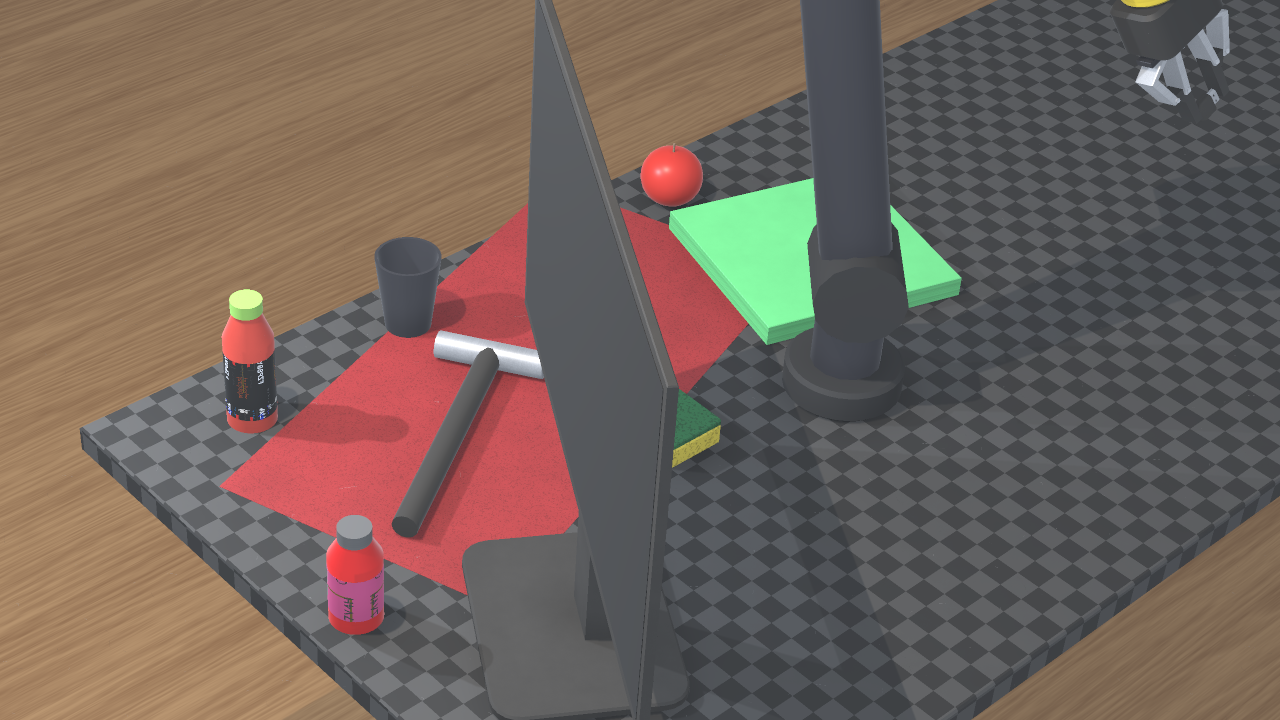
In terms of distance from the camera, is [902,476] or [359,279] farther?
[359,279]

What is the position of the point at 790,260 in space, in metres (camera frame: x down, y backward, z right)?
(-0.103, -2.450, 0.157)

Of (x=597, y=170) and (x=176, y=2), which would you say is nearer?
(x=597, y=170)

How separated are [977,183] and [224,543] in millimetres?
984

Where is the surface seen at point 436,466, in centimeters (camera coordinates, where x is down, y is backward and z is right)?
(9.8, -216.0, -18.7)

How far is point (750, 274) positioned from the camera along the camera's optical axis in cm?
242.6

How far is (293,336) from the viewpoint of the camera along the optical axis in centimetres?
233.9

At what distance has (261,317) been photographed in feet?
7.090

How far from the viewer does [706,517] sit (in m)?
2.163

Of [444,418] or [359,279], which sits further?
[359,279]

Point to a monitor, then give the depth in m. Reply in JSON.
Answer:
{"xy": [602, 442], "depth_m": 1.794}

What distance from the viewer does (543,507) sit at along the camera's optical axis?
2.161 metres

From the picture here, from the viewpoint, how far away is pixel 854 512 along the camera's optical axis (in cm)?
218.1

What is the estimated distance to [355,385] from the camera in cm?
228.4

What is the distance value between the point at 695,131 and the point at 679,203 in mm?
1325

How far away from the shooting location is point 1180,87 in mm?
2091

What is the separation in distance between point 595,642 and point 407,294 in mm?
463

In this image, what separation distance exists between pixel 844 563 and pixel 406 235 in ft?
5.199
